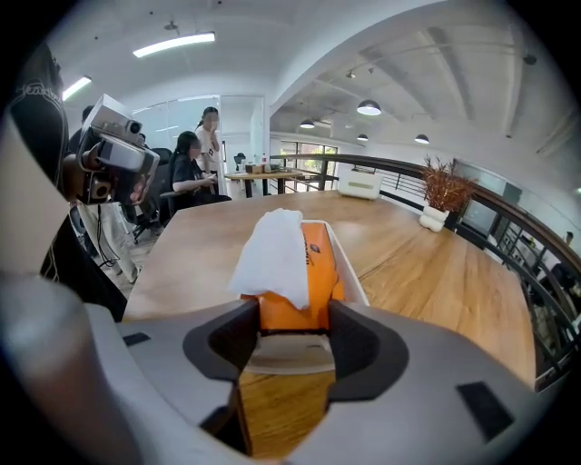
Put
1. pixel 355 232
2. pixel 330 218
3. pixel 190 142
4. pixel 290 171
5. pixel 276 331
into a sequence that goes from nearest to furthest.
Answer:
1. pixel 276 331
2. pixel 355 232
3. pixel 330 218
4. pixel 190 142
5. pixel 290 171

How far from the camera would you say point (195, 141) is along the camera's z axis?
1002mm

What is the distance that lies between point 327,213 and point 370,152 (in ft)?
26.97

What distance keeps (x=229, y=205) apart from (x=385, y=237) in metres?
0.58

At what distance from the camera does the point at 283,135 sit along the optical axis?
5.50 meters

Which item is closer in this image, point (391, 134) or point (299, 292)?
point (299, 292)

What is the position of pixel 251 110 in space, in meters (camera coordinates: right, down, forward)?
(-0.984, -3.002, 2.643)

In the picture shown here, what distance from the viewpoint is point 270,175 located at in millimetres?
1558

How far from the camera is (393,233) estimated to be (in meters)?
0.36

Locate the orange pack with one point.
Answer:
(320, 272)

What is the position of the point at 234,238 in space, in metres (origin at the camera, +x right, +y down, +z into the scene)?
(-0.141, 0.014, 0.328)

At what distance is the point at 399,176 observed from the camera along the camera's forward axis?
16.789 ft

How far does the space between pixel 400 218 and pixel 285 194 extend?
54.4 cm

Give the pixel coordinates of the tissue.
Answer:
(271, 254)

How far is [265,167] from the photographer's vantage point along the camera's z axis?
1.64 meters

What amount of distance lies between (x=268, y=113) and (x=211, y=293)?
4.03 metres

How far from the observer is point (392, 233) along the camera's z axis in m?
0.36

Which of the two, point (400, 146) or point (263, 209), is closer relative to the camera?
point (263, 209)

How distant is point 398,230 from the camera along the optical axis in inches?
15.28
